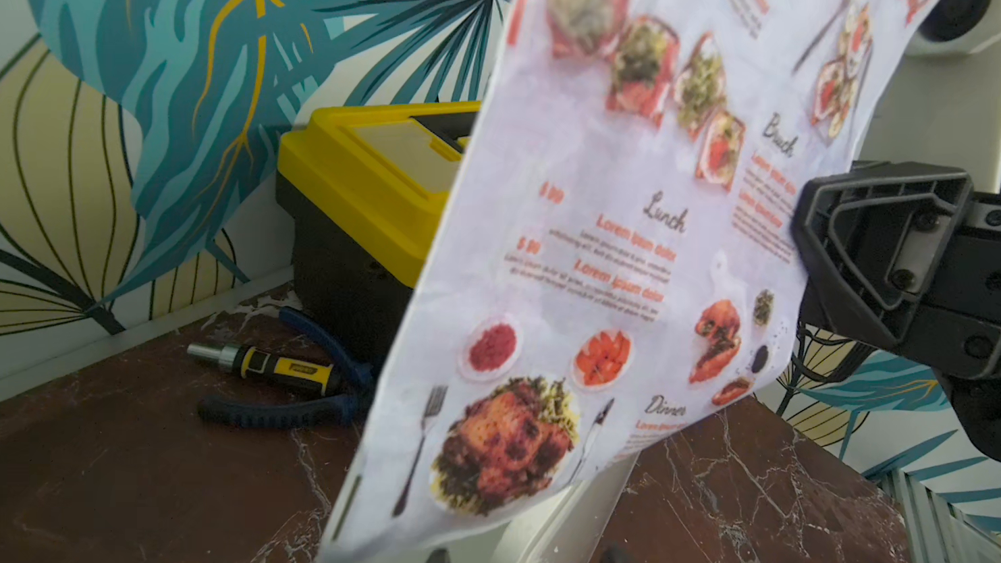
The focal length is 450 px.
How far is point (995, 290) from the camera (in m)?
0.165
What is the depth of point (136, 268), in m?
0.371
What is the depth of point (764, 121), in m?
0.122
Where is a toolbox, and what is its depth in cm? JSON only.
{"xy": [370, 162], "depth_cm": 33.3}
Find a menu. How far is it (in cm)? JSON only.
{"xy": [708, 30], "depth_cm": 9.4}
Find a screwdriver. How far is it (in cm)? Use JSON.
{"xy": [316, 379], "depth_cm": 37.2}
